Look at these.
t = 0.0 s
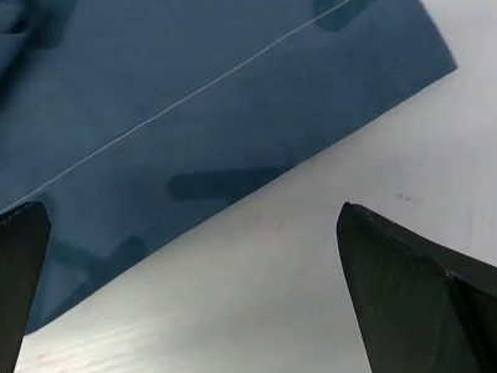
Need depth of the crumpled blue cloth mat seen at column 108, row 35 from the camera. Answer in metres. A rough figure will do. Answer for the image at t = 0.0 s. ~0.19 m
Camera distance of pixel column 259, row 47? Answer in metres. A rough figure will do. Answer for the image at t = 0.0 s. ~0.20 m
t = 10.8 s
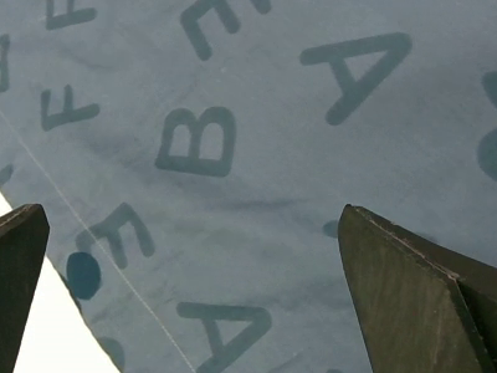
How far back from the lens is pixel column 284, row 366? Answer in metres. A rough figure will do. ~0.29 m
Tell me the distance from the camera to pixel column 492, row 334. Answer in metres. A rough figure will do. ~0.08 m
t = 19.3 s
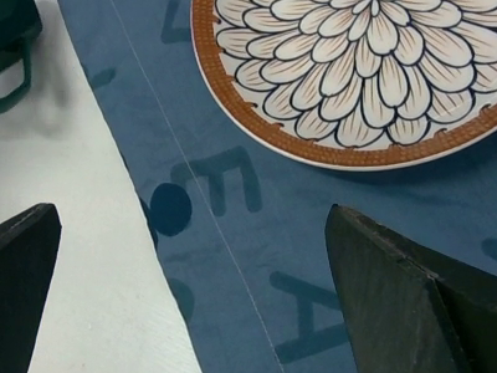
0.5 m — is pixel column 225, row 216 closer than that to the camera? yes
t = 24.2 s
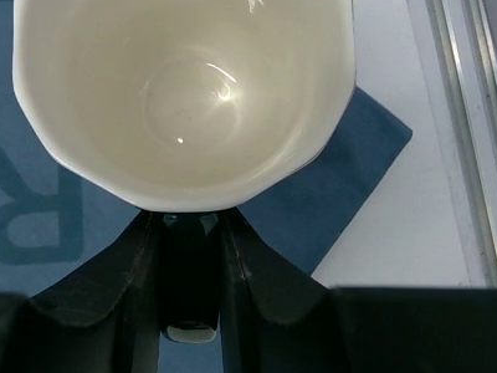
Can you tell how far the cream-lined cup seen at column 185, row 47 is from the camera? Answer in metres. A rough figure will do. ~0.14 m
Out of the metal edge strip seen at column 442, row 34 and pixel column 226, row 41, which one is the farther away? the metal edge strip seen at column 442, row 34
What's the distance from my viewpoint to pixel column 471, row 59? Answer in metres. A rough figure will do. ~0.26 m
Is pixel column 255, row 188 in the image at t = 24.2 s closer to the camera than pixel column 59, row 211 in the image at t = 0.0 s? yes
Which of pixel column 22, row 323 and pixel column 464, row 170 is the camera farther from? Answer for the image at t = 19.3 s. pixel column 464, row 170
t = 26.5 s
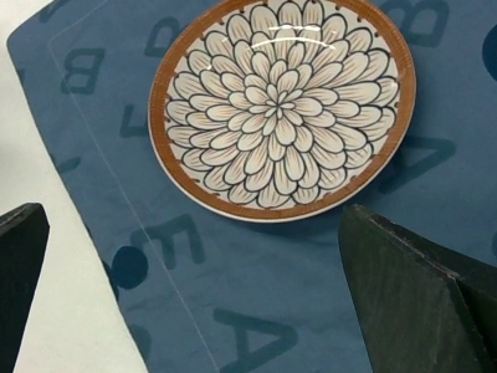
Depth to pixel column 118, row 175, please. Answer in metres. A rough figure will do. ~0.42 m
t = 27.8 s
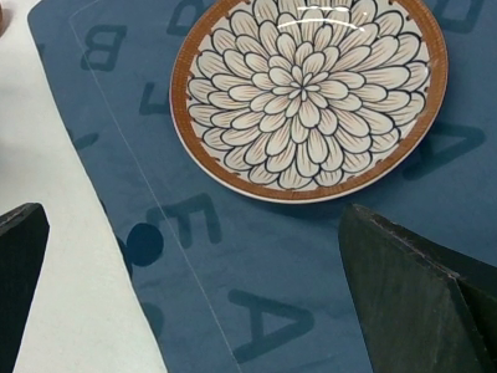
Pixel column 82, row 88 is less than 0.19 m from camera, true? no
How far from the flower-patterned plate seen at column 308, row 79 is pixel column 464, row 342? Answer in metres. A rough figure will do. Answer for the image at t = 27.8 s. ~0.33 m
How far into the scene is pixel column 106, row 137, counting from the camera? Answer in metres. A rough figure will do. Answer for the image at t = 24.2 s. ~0.12 m
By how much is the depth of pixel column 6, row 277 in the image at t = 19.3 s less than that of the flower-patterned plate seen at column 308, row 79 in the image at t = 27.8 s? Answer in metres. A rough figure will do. 0.29 m
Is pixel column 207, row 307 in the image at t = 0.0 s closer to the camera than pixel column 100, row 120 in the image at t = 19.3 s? yes
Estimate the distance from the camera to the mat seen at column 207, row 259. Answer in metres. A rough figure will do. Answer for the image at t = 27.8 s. ~0.37 m
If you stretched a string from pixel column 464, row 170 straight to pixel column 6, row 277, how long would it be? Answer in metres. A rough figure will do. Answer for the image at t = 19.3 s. ~0.22 m
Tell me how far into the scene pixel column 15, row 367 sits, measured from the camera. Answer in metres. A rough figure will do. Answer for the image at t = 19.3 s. ~0.11 m
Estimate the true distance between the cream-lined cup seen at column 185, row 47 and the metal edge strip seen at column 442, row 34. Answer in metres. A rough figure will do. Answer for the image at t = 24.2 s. ~0.16 m
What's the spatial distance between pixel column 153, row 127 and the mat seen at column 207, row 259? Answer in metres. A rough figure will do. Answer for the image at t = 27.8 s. ~0.13 m
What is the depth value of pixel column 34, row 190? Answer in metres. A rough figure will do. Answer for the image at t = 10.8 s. ~0.37 m
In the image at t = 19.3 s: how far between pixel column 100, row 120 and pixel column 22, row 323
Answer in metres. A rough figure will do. ~0.26 m
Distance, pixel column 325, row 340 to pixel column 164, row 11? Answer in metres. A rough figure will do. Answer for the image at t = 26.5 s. ~0.33 m
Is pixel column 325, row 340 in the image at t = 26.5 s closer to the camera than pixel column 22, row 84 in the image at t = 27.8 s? yes
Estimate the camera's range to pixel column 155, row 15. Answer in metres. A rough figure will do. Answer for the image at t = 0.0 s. ~0.20 m
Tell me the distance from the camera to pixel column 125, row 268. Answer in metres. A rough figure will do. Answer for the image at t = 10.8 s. ~0.33 m
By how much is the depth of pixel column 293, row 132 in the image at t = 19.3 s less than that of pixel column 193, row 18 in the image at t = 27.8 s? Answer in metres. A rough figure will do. 0.18 m
